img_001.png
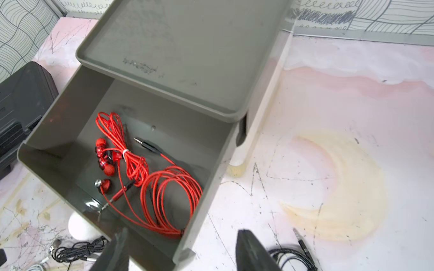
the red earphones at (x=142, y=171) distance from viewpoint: 8.5in.
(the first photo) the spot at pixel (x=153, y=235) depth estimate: 8.1in.
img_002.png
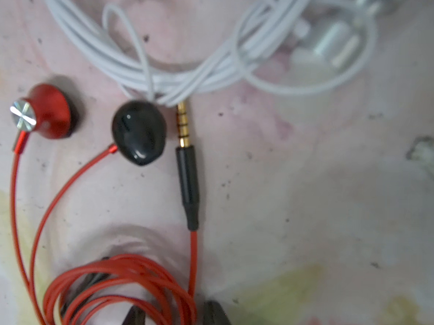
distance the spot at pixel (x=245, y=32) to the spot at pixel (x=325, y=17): 0.7in.
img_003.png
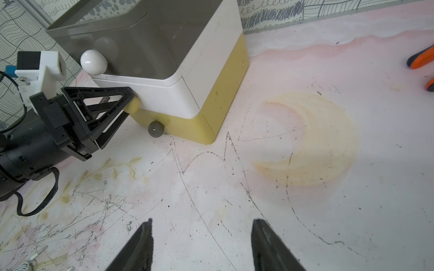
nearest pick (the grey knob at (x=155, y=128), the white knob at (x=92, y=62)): The white knob.
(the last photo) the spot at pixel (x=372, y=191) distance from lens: 8.8in.
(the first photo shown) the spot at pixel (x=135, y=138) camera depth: 9.5in.
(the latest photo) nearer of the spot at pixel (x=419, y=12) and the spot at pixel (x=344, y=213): The spot at pixel (x=344, y=213).
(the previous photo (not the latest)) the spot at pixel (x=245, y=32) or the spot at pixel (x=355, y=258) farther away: The spot at pixel (x=355, y=258).
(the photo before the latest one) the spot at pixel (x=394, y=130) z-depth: 3.0in.
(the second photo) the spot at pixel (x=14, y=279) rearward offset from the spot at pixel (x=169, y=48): 0.9in.
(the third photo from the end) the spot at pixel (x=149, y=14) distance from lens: 9.3in.
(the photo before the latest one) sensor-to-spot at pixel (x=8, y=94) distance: 2.8in.
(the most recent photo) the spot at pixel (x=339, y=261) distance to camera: 8.0in.
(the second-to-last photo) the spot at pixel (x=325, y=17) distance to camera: 2.5in.
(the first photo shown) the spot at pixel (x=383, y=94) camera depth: 15.7in.
